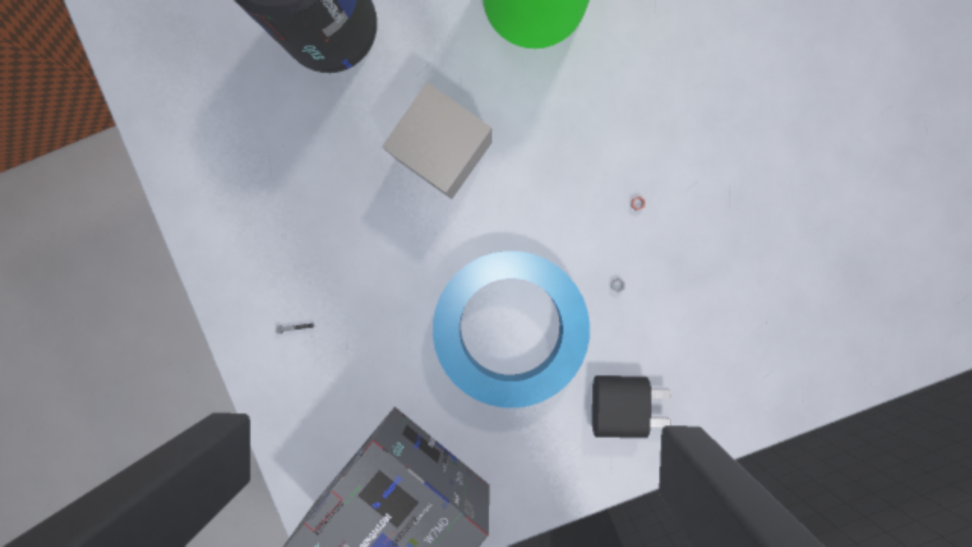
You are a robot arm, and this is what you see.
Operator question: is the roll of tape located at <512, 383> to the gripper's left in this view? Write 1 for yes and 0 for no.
0
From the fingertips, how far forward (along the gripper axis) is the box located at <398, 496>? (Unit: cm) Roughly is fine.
Looks like 20 centimeters.
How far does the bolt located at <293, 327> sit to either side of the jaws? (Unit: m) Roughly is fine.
About 0.15 meters left.
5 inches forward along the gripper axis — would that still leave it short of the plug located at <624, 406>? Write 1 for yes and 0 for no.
1
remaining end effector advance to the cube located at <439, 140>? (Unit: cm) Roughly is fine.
Roughly 24 centimeters.
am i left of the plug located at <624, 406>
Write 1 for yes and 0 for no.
1
